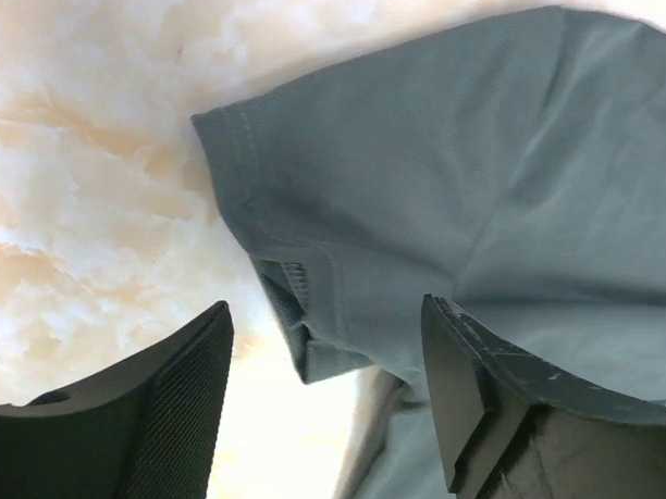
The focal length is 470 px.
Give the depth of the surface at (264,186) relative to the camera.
17.8 cm

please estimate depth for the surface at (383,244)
20.3 cm

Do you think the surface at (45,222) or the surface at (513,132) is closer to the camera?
the surface at (45,222)

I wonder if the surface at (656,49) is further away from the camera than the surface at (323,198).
yep

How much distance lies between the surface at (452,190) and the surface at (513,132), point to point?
4.0 cm

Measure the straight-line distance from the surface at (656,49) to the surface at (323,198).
18.7 cm

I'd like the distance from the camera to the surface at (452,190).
21.0 cm

